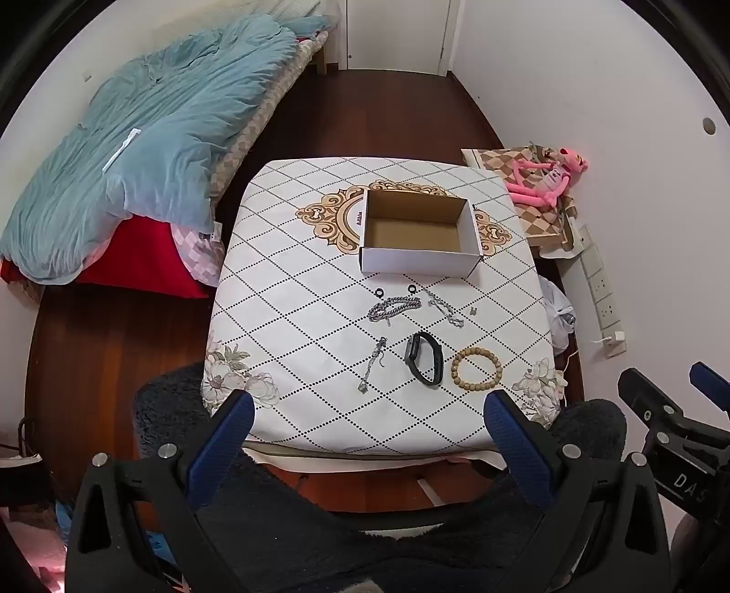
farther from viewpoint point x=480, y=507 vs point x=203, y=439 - point x=480, y=507
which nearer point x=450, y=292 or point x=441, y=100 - point x=450, y=292
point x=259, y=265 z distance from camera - 45.4 centimeters
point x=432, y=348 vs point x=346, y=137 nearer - point x=432, y=348
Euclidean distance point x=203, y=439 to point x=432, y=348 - 36.6 centimeters
